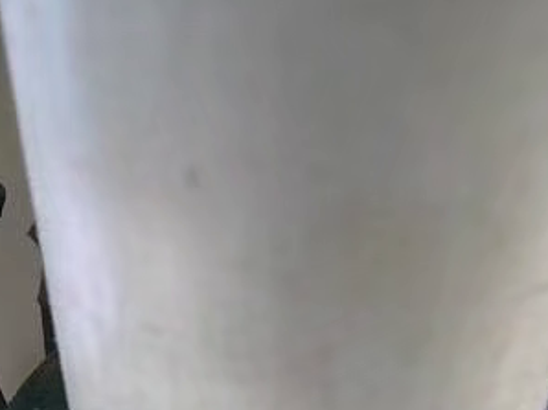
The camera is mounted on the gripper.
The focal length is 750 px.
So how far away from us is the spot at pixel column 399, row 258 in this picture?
Roughly 5.3 cm.
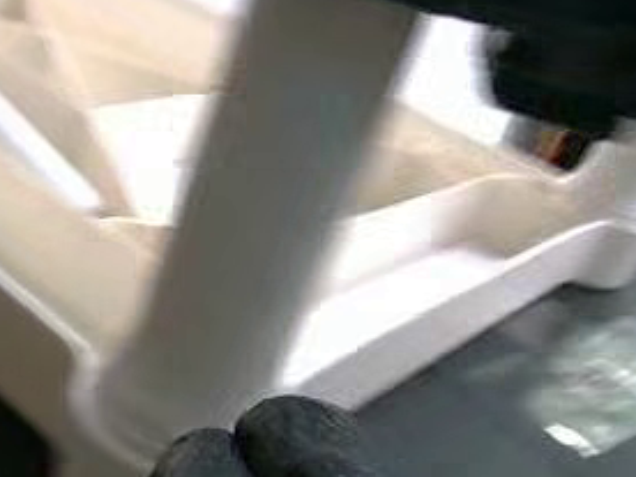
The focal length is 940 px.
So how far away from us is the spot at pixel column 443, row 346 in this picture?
Roughly 37.4 cm.
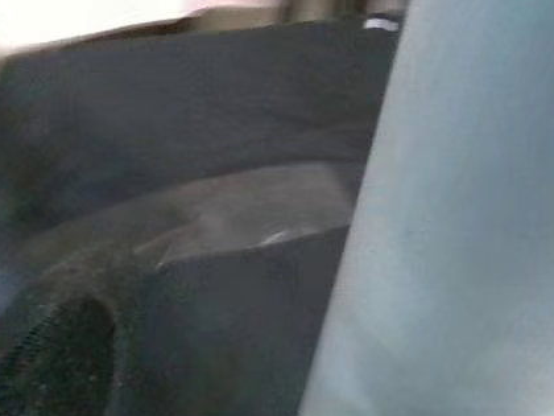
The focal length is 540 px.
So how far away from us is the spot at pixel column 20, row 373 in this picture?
Roughly 6.1 cm.
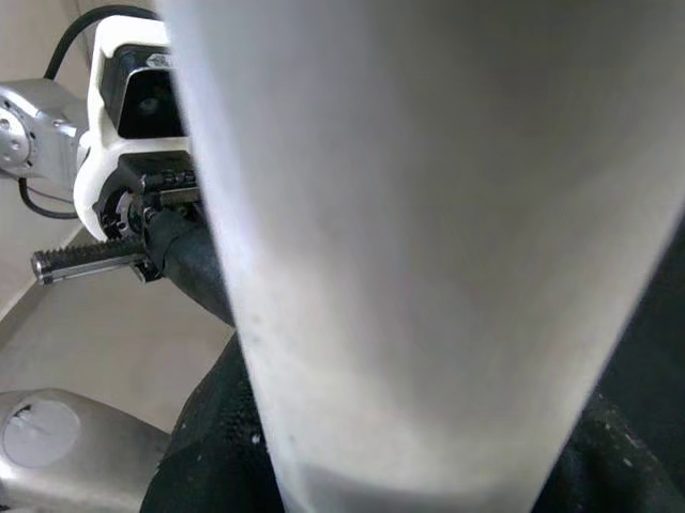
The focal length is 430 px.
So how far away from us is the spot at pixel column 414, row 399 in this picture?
Roughly 5.7 cm.
